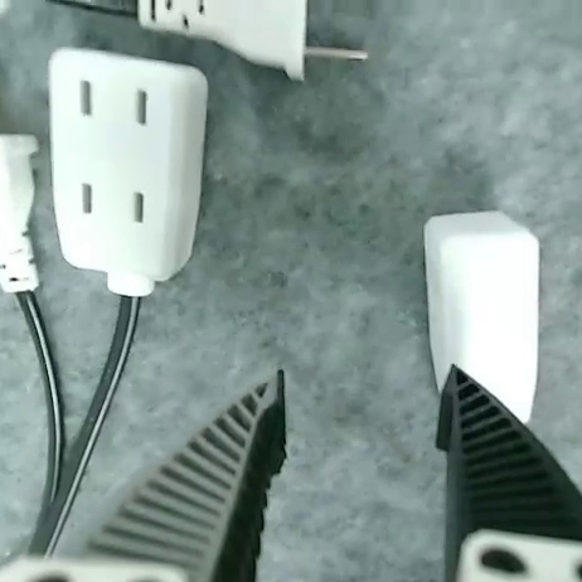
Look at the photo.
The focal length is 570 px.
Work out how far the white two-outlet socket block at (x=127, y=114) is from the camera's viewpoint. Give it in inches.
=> Around 4.7 in.
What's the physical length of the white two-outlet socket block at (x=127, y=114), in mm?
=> It measures roughly 52 mm.
